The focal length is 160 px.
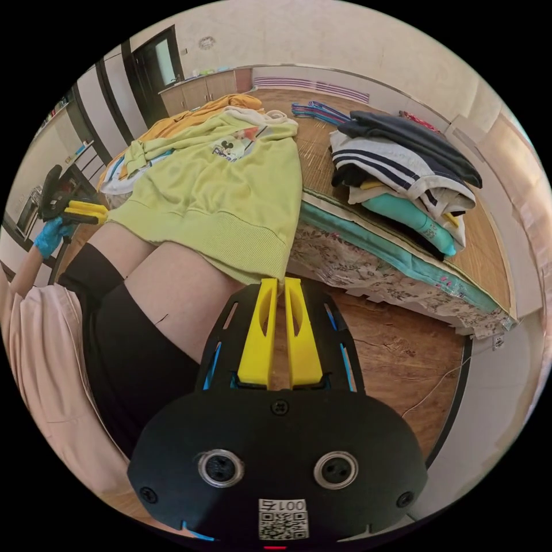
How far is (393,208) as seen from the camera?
0.268 m

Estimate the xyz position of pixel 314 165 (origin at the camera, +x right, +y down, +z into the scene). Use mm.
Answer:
(105, -334, 394)

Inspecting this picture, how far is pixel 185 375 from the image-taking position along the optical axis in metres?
0.157

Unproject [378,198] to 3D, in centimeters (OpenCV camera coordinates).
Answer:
(19.9, -16.2, 26.1)

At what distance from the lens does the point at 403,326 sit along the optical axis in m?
0.832

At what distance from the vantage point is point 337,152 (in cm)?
26.3

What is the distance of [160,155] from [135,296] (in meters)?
0.603

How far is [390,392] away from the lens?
69.9 centimetres

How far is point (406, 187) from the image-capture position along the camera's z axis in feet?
0.632

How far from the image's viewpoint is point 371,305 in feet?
2.888

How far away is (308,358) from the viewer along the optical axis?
6.6cm

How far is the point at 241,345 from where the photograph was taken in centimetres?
7.1

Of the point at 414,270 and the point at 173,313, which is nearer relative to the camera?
the point at 173,313

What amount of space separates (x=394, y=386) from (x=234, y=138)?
1.413m

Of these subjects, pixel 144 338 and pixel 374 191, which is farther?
pixel 374 191

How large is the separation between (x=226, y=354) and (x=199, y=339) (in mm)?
144

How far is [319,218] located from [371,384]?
0.946 m

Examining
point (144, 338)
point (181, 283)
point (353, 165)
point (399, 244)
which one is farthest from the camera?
point (399, 244)

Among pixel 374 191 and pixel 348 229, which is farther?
pixel 348 229

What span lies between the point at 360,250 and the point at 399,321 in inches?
31.42

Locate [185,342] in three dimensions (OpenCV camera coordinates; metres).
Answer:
(-0.113, 0.075, 0.169)

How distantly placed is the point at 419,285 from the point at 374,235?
26.7 centimetres

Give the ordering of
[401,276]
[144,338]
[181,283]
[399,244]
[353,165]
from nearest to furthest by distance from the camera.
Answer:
1. [144,338]
2. [181,283]
3. [353,165]
4. [399,244]
5. [401,276]
